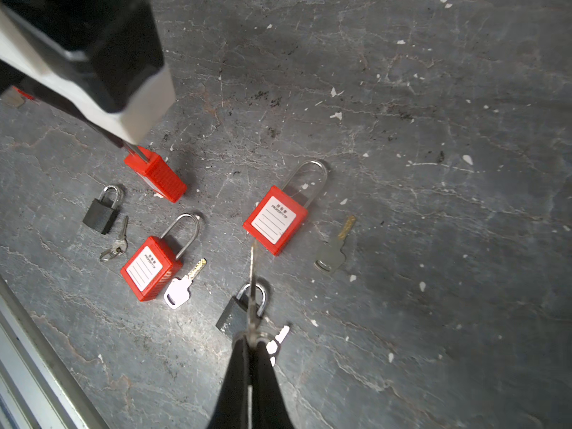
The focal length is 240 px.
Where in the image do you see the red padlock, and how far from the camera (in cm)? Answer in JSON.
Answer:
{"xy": [159, 178], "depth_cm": 20.2}

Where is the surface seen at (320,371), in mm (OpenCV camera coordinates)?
(26, 118, 200)

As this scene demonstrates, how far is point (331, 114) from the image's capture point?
246 mm

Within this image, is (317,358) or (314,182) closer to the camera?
(317,358)

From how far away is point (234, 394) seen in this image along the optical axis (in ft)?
0.217

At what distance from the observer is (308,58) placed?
26.1 centimetres

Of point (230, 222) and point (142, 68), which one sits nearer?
point (142, 68)

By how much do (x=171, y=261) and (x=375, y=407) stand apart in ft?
0.646

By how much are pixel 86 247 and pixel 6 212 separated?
147 millimetres

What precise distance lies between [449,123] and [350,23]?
0.138 m

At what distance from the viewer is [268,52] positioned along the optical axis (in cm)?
26.8

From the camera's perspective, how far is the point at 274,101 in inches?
10.04

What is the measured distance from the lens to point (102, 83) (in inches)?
2.67

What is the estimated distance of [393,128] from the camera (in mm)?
236

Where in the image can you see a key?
(251, 267)

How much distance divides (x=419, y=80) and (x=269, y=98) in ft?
0.458

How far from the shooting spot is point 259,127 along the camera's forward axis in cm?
25.1

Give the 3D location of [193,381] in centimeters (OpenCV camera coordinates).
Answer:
(-8.3, 13.9, 20.6)

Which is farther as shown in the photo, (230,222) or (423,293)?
(230,222)
